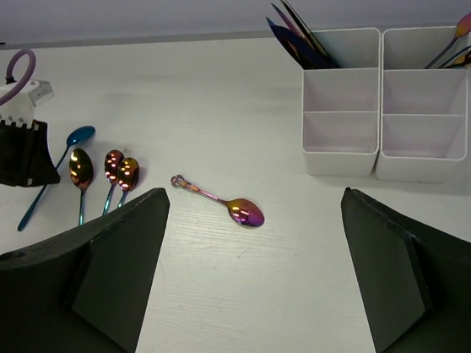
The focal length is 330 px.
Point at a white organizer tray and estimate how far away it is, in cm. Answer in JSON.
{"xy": [341, 97], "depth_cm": 46.2}
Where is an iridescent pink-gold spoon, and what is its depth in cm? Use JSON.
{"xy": [243, 211], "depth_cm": 45.9}
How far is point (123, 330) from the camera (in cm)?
10.1
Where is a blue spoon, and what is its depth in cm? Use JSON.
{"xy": [82, 133], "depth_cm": 59.0}
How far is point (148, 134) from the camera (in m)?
0.57
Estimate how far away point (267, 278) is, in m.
0.42
